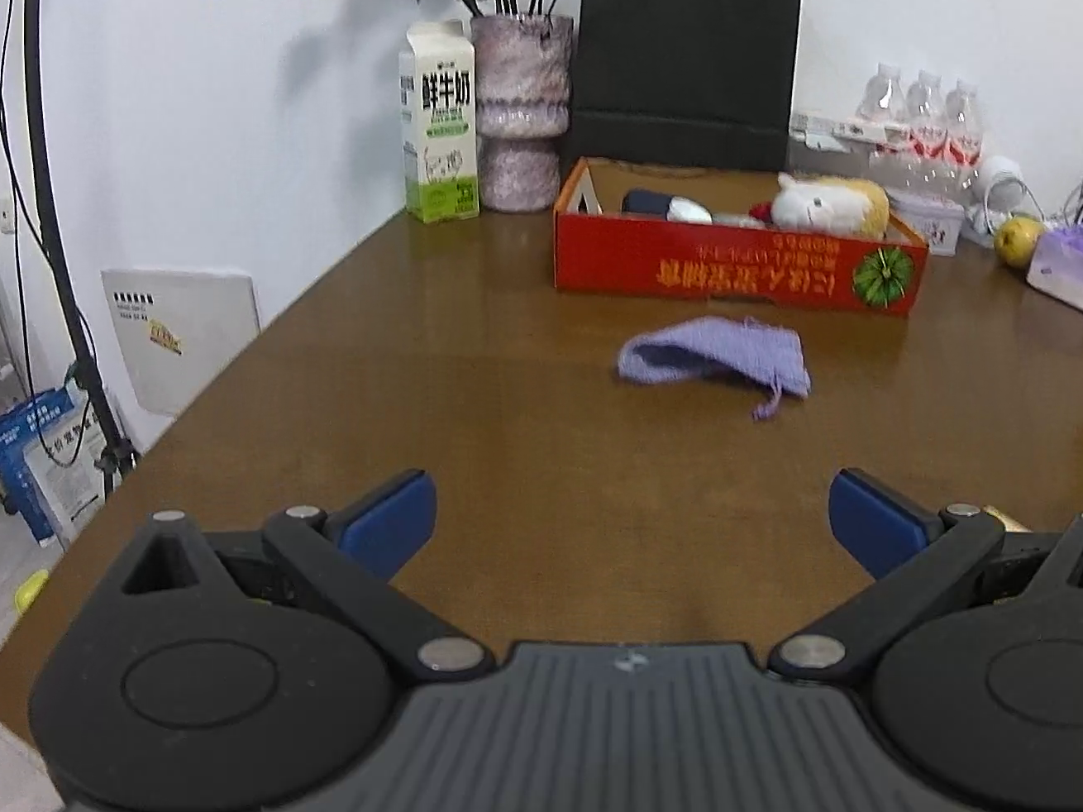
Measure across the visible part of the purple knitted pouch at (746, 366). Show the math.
True span: about 12.0 cm
Opposite edges: (637, 335), (811, 385)
Apparent span = sqrt((811 - 637)^2 + (385 - 335)^2) = 181 px
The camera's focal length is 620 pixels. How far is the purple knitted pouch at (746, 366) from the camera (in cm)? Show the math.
Distance = focal length * true span / apparent span = 620 * 12.0 / 181 = 41.1 cm
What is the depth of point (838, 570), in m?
0.261
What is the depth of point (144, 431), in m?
1.068
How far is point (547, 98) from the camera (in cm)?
68.0
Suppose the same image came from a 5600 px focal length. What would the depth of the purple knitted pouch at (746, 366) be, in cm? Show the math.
Distance = focal length * true span / apparent span = 5600 * 12.0 / 181 = 371.3 cm
